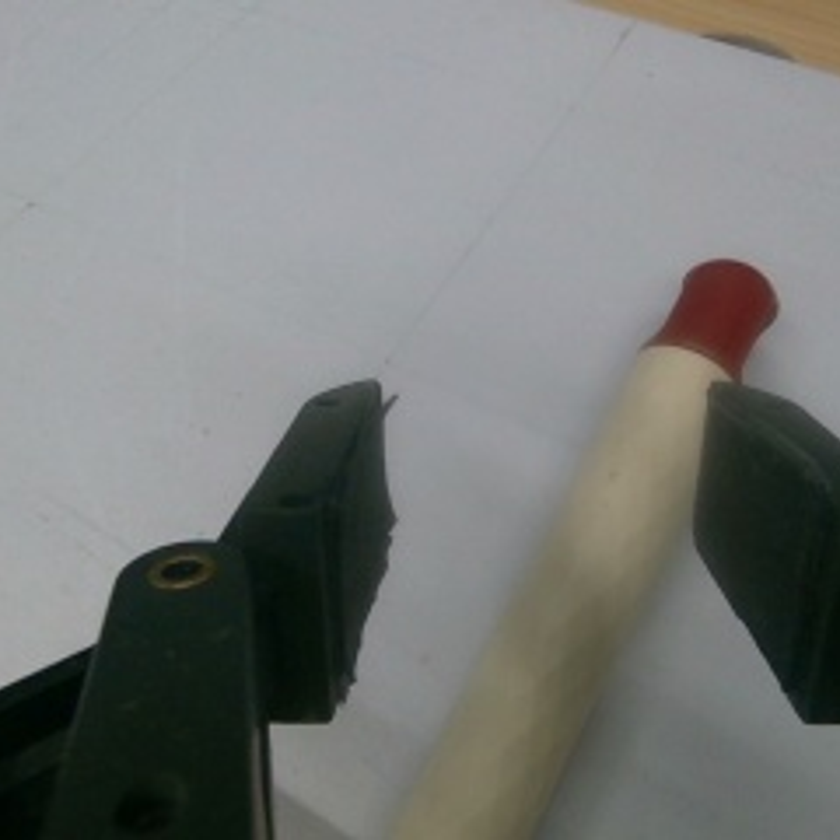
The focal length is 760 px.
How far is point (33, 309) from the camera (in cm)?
19.6
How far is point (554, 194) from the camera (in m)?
0.21
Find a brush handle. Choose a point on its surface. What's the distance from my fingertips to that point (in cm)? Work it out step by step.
Where the fingertips would meet: pixel (541, 464), depth ~ 11.2 cm
Brush handle: pixel (582, 579), depth ~ 13.6 cm
Forward = object depth - fingertip depth = 13.6 - 11.2 = 2.4 cm
Right of the fingertips ~ 0.9 cm
Down from the fingertips ~ 2.2 cm
Total distance = sqrt(forward**2 + right**2 + down**2) = sqrt(2.4**2 + 0.9**2 + 2.2**2) = 3.4 cm
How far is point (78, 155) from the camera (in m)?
0.23
